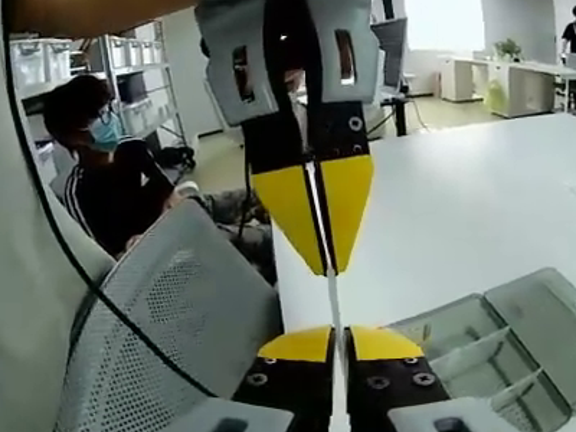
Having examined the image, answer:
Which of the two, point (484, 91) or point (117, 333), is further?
point (484, 91)

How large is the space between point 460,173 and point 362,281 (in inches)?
14.37

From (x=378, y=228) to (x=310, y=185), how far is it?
1.204 feet

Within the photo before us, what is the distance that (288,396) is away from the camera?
7.1 centimetres

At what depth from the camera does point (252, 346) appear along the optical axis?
0.308 metres

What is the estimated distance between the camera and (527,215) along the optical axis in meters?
0.382

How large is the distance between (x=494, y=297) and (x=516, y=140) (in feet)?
2.126

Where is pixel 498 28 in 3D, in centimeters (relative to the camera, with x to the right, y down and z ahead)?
(353.2, -320.3, 350.7)

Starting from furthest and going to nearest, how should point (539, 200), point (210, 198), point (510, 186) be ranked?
point (210, 198)
point (510, 186)
point (539, 200)

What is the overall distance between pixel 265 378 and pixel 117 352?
164 mm

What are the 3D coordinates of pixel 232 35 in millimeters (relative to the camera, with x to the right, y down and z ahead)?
(-26, -77, 114)

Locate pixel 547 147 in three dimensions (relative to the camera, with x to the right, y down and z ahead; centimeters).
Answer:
(68.0, -16.9, 56.8)

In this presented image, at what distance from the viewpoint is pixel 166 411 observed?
0.182 m

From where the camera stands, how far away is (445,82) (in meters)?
3.945

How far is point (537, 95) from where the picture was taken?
2749 millimetres

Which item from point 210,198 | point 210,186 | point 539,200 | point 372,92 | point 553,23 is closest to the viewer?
point 372,92

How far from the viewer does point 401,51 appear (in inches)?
29.04

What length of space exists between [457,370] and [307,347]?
21.9 cm

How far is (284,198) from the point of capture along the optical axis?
0.382 ft

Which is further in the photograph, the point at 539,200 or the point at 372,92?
the point at 539,200

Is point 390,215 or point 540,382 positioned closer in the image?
point 540,382

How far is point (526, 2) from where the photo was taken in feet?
10.270
